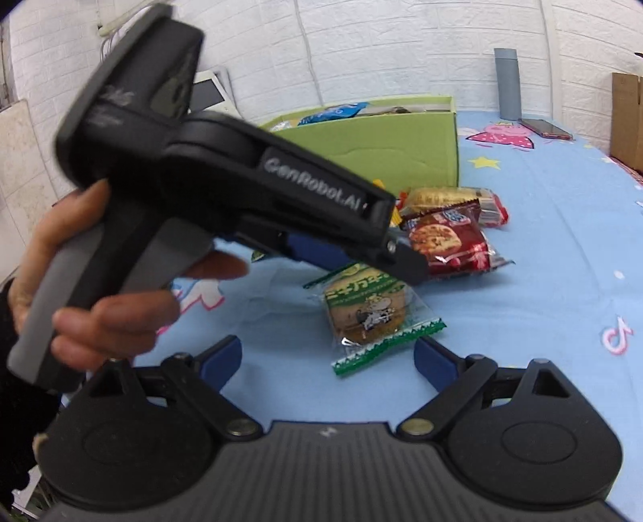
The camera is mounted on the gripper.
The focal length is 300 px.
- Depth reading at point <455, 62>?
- 59.8 centimetres.
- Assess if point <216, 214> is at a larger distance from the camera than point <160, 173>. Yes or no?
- Yes.
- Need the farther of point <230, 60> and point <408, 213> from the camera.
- Point <230, 60>.
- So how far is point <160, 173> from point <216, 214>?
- 3.3 centimetres.
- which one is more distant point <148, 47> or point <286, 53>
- Point <286, 53>.
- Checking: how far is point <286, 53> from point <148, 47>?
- 83.2 centimetres.
